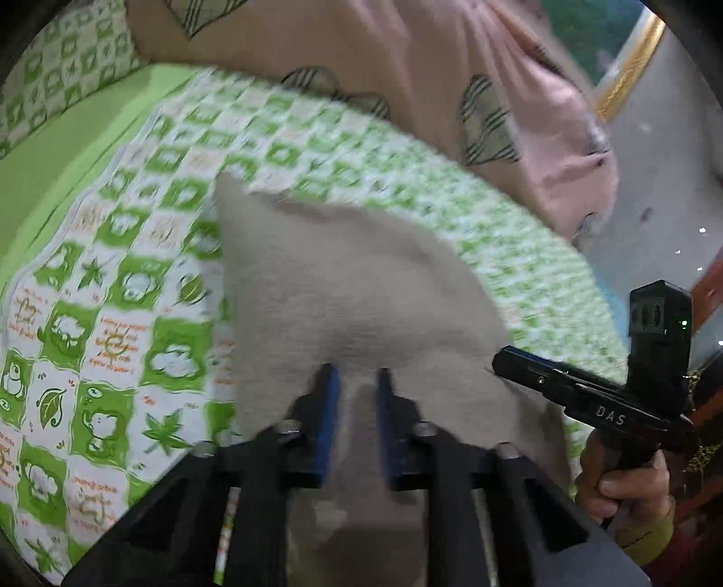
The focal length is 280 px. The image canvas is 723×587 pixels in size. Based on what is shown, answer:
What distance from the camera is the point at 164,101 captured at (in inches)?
8.95

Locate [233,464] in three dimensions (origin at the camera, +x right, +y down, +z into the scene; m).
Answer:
(-0.034, 0.045, 0.064)

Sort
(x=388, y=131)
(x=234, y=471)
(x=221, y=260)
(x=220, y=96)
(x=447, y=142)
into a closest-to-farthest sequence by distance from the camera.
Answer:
1. (x=234, y=471)
2. (x=221, y=260)
3. (x=220, y=96)
4. (x=388, y=131)
5. (x=447, y=142)

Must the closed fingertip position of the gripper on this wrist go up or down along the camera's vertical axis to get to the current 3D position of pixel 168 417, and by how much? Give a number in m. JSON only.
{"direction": "down", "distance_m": 0.027}

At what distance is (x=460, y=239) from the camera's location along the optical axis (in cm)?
38.7

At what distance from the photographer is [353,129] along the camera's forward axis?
378 millimetres

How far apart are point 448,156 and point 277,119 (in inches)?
14.25

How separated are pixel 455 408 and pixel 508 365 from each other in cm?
5.6

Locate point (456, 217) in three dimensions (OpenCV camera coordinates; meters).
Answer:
(0.156, -0.134, 0.401)

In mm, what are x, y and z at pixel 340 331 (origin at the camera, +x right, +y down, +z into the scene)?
(-8, 15, 149)

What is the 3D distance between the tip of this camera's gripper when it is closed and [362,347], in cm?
2.4

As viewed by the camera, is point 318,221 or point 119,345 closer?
point 119,345

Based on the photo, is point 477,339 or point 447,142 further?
point 447,142

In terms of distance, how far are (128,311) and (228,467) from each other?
0.134 m

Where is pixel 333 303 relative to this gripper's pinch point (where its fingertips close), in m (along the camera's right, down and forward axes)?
(-0.012, -0.035, 0.023)

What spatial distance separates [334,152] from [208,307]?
0.877ft

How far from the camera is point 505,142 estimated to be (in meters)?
0.462

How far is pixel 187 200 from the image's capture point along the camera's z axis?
198 mm

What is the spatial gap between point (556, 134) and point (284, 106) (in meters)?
0.646

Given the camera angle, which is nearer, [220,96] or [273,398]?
[273,398]

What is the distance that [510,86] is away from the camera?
0.372m

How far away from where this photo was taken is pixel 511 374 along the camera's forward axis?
0.554 ft

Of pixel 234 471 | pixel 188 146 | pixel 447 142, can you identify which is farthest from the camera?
pixel 447 142

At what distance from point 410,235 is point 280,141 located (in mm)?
205

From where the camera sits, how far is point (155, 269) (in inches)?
6.17

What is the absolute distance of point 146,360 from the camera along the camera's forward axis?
12.5cm

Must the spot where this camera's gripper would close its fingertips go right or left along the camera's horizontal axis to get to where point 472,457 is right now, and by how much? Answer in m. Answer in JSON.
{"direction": "right", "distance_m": 0.034}
